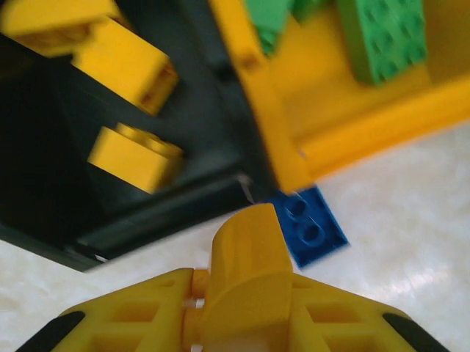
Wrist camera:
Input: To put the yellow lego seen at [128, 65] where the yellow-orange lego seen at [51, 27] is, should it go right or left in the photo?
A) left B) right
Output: A
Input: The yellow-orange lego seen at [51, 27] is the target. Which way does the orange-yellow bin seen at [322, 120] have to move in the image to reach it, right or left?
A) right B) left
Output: B
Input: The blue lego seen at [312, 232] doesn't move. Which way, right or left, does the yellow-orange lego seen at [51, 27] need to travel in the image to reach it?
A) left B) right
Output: B
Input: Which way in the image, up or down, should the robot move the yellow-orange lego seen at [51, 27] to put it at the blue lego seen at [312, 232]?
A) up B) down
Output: B
